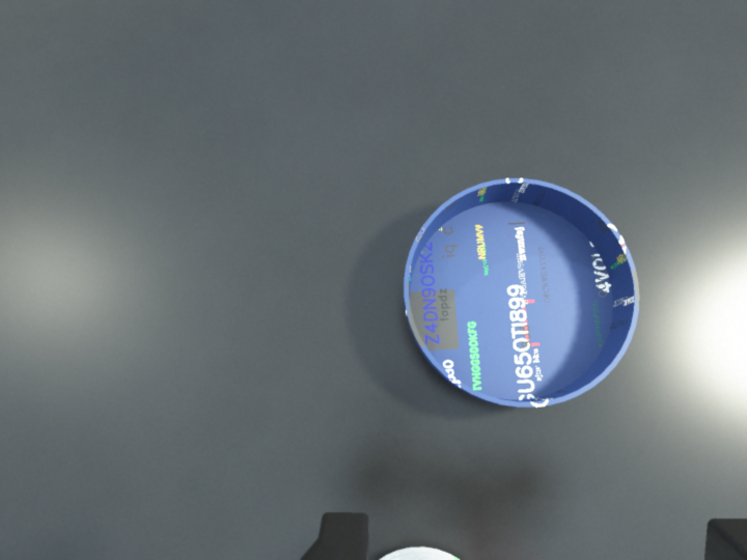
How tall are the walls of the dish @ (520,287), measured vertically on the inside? approximately 2 centimeters
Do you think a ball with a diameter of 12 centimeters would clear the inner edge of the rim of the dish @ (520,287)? no
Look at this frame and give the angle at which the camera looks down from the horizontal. approximately 77 degrees
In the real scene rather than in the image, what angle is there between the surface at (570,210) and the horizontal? approximately 86 degrees
